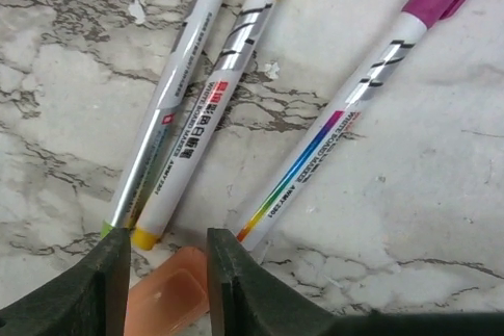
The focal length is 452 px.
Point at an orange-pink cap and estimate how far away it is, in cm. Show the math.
Position in the image: (168, 301)
Edge pixels: (144, 278), (184, 328)
Span in the image = sqrt((184 - 144)^2 + (328 - 278)^2) = 64 px
Real span ≈ 2.3 cm
Distance from the camera = focal length * real span / span in the image = 452 * 2.3 / 64 = 16.2 cm
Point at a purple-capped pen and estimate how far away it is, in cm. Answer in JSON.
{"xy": [354, 101], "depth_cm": 14.9}
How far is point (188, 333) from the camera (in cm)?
17.6
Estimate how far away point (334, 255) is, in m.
0.160
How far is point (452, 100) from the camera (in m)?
0.146
